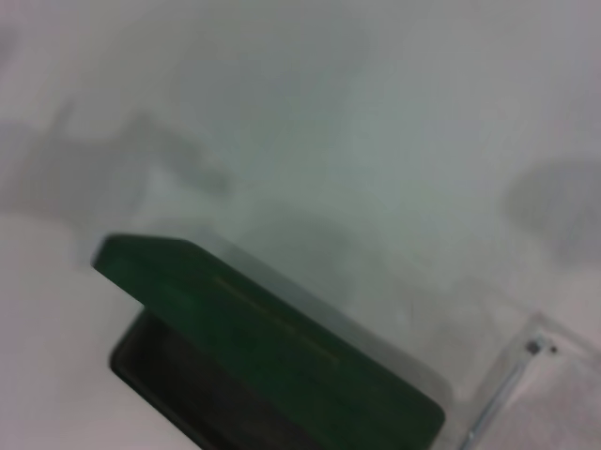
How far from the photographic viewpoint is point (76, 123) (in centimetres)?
37.2

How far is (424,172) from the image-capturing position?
295 mm

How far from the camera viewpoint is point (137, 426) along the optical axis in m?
0.29

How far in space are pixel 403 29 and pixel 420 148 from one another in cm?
7.8

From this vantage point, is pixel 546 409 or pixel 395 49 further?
pixel 395 49

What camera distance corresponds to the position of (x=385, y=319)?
10.75 inches

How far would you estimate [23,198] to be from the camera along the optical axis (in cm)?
36.1

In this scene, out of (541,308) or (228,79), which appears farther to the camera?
(228,79)

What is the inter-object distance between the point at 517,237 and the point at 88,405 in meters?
0.23

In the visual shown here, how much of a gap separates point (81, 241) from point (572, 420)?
273mm

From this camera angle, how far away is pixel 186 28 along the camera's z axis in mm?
375

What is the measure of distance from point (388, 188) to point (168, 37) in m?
0.19

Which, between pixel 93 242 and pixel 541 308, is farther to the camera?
pixel 93 242

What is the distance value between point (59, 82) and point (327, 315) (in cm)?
25.3

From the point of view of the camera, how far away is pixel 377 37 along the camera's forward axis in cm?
33.3

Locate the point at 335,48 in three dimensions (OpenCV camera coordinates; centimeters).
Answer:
(1.7, -10.6, 33.8)

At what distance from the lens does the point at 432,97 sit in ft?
1.01

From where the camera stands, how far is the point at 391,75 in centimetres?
32.1

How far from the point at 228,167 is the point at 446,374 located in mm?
164

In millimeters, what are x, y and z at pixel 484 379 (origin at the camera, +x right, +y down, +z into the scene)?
(78, 68, 253)

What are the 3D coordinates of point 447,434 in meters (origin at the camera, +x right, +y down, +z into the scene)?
(0.061, 0.091, 0.250)
